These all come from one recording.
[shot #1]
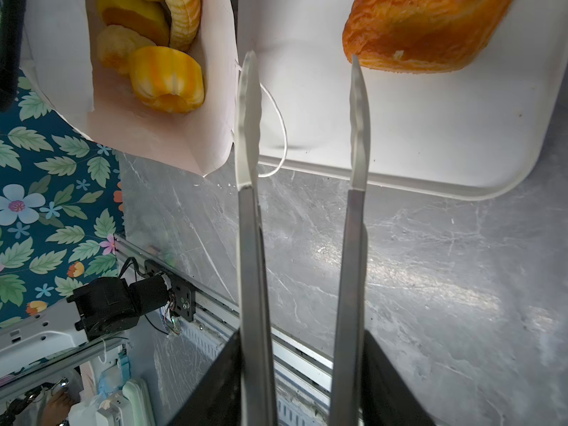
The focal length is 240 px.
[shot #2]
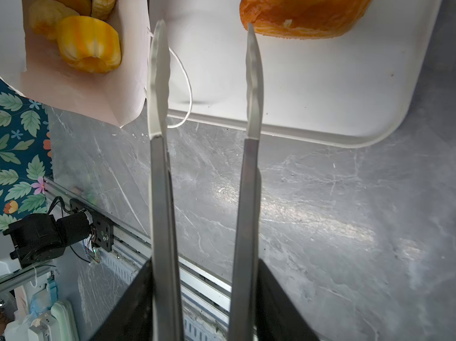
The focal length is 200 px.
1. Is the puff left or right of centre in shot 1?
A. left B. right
B.
